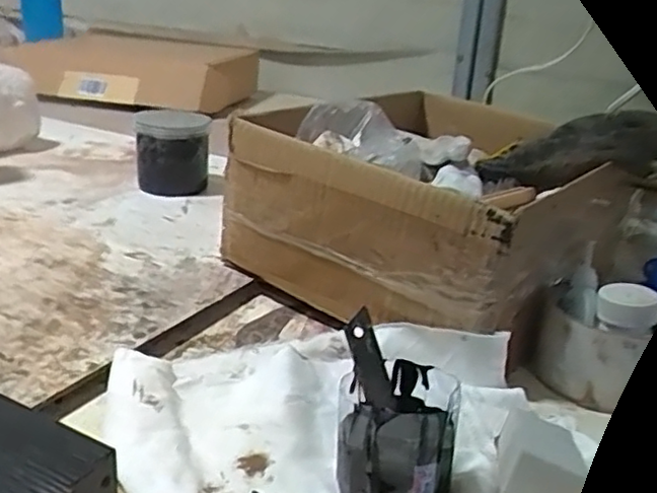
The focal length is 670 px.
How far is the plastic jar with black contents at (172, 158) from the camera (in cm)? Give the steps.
Edges: (172, 109), (172, 196)
True size ≈ 9.2 cm
Size in pixels = 196 - 109 = 87 px
Depth = focal length * true size / size in pixels = 670 * 9.2 / 87 = 70.9 cm
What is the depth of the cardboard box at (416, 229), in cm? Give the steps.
Edges: (223, 192), (609, 225)
True size ≈ 33.2 cm
Size in pixels = sqrt((609 - 223)^2 + (225 - 192)^2) = 387 px
Depth = focal length * true size / size in pixels = 670 * 33.2 / 387 = 57.5 cm
